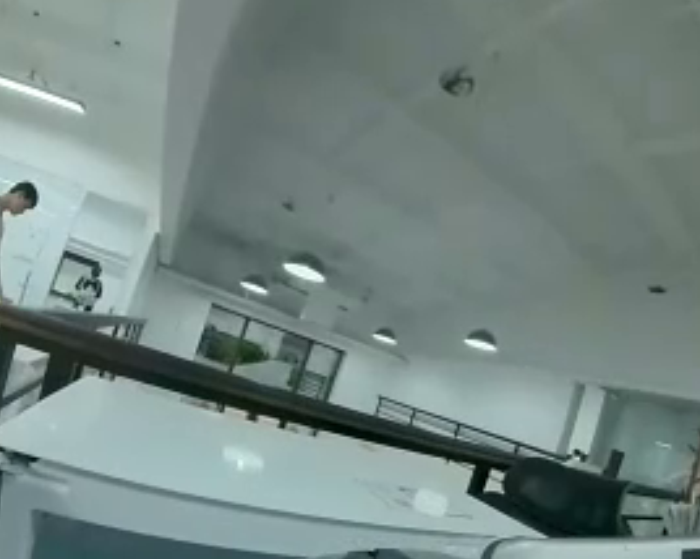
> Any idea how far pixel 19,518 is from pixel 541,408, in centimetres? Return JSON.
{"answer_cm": 596.4}
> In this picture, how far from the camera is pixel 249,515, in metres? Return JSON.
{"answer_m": 0.189}
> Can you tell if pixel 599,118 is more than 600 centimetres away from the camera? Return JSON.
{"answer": false}
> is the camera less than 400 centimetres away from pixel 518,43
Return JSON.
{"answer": true}
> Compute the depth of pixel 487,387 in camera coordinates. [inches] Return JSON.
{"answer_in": 212.5}
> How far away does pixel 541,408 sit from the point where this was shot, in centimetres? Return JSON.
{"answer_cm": 505.8}
